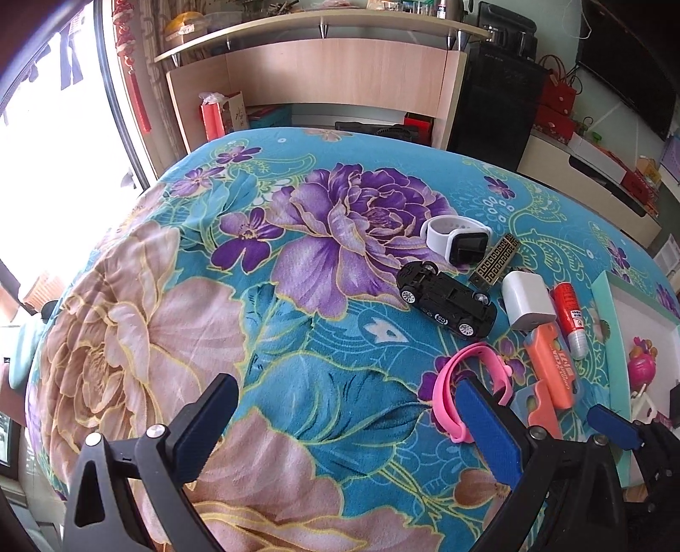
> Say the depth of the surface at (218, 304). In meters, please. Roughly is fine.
0.18 meters.
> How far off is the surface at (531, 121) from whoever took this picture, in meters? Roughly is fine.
0.73 meters.
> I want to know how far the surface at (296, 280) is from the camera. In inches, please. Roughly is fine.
8 inches.
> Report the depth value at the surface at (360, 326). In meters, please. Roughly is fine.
0.17 meters.
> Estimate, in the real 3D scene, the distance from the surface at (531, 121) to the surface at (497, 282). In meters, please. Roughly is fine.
1.18 meters.
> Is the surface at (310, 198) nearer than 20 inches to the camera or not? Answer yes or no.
Yes.
